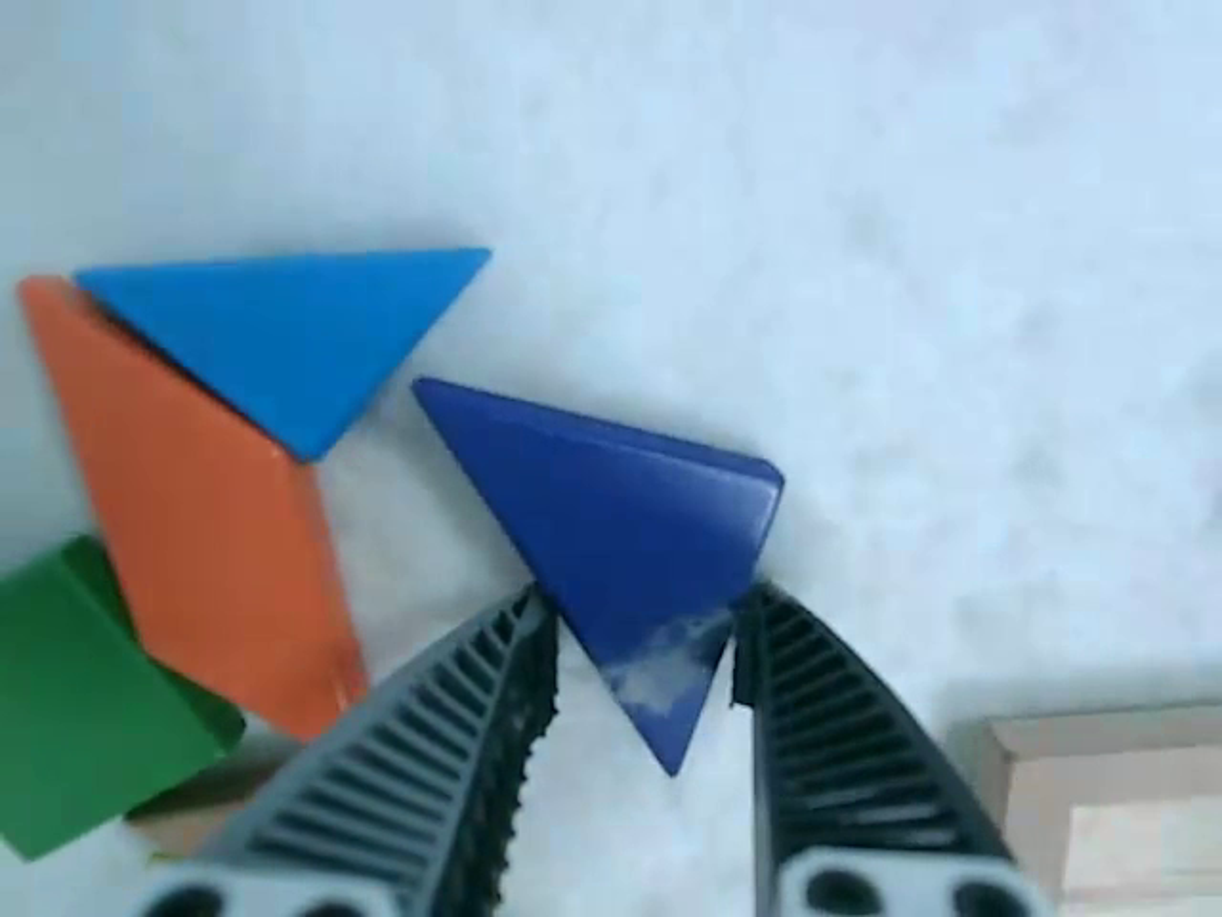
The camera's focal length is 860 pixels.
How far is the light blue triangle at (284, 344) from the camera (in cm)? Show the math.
Actual span ~ 2.2 cm
Edges: (281, 257), (288, 452)
Span in pixels = sqrt((288 - 281)**2 + (452 - 257)**2) = 195 px
Depth = focal length * actual span / span in pixels = 860 * 2.2 / 195 = 9.7 cm
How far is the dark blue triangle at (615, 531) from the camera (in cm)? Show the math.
Actual span ~ 2.9 cm
Edges: (539, 582), (733, 453)
Span in pixels = sqrt((733 - 539)**2 + (582 - 453)**2) = 233 px
Depth = focal length * actual span / span in pixels = 860 * 2.9 / 233 = 10.7 cm
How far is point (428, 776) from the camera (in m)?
0.086
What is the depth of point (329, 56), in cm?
9.6
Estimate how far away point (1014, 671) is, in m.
0.123
